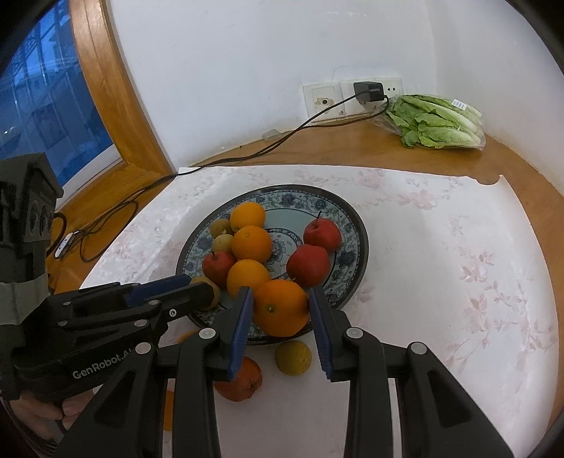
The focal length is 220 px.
distance between the yellow fruit at (293, 357) and pixel (341, 391):
4 centimetres.
distance between the orange at (243, 385) and the bagged lettuce at (437, 123):
43 centimetres.
distance between the blue floral plate at (356, 254) and the charger at (368, 92):
37 centimetres.
